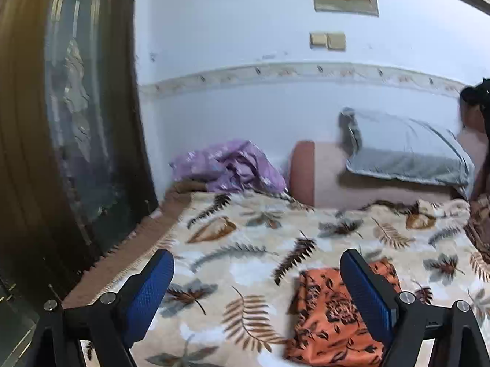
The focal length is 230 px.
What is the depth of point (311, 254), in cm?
60.5
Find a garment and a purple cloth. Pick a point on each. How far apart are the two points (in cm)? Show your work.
Garment: at (332, 337), depth ≈ 32.0 cm
Purple cloth: at (232, 166), depth ≈ 86.2 cm
Gap across the image ≈ 41.5 cm
Depth gap = 86.2 − 32.0 = 54.2 cm
Distance = √(gap across the image² + depth gap²) = √(41.5² + 54.2²) = 68.3 cm
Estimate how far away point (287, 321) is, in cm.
40.7
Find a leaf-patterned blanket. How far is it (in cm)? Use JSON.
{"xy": [222, 325], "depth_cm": 39.9}
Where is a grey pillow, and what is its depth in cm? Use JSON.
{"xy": [391, 147], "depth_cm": 68.9}
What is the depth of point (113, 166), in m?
0.99
